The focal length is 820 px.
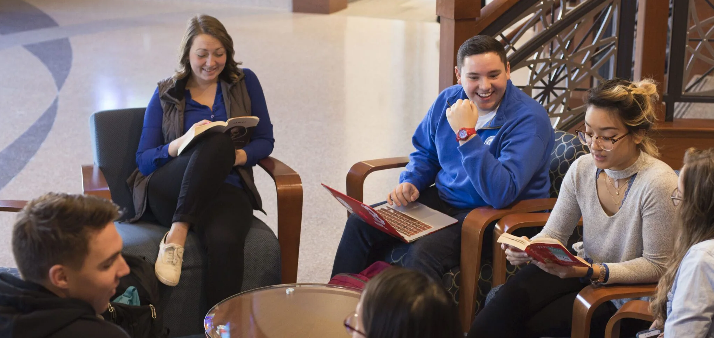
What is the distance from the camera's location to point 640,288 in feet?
7.14

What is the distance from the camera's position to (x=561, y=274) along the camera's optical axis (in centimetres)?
228

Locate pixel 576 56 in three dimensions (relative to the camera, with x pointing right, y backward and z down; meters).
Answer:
(1.02, -3.78, -0.53)

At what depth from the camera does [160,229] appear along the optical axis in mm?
2931

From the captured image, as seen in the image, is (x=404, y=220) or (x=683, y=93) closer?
(x=404, y=220)

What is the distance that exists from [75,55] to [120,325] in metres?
6.11

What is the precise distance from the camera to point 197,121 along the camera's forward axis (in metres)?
3.12

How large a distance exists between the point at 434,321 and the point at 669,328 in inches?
28.1

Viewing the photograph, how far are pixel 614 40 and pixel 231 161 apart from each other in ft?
6.38

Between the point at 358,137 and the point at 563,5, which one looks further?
the point at 358,137

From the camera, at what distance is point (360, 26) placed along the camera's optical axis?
9246 millimetres

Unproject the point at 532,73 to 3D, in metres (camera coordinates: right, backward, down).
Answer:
(0.79, -3.66, -0.43)

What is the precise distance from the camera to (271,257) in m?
2.89

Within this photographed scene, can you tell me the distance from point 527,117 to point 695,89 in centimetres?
340

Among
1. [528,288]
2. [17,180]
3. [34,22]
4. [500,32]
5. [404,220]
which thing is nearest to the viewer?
[528,288]

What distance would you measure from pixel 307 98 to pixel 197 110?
128 inches

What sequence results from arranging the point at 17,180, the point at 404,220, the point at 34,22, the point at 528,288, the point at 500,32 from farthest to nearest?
the point at 34,22
the point at 17,180
the point at 500,32
the point at 404,220
the point at 528,288

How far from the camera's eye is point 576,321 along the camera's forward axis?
7.16 ft

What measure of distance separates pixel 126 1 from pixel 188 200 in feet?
28.6

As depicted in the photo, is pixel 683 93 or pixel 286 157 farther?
pixel 286 157

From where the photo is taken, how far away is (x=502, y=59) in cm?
278

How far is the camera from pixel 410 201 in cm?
298

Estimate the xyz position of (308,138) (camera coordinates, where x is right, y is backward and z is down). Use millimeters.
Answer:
(-315, -5356, -196)
